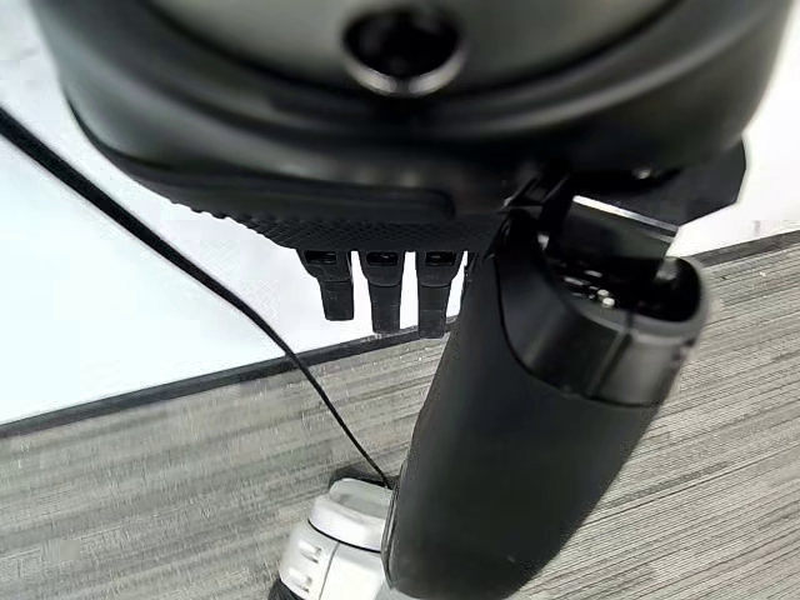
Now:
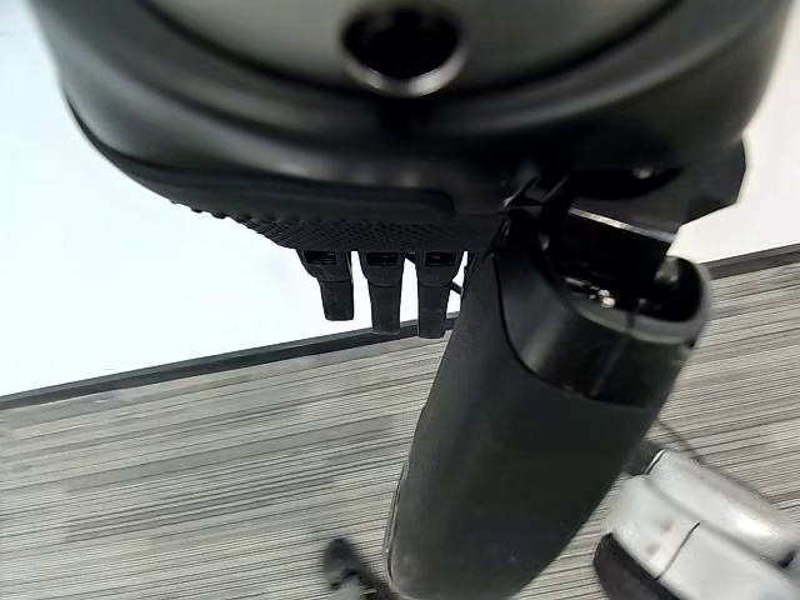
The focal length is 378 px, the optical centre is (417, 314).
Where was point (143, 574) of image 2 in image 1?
out of view
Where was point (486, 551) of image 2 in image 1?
on the gripper
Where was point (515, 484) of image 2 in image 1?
on the gripper
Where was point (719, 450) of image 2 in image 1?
hidden
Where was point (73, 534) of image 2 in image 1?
out of view
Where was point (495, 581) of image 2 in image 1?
on the gripper
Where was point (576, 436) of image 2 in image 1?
on the gripper
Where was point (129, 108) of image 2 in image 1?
on the gripper
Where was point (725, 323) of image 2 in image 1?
hidden
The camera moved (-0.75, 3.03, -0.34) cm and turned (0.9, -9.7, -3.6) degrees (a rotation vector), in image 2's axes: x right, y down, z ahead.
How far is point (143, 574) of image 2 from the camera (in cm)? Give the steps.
Same point in image 1: out of view, so can't triangulate
Estimated depth ≈ 57.6 cm
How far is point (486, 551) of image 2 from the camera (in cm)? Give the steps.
Same point in image 1: it moves with the camera, so can't triangulate
Estimated depth ≈ 7.9 cm
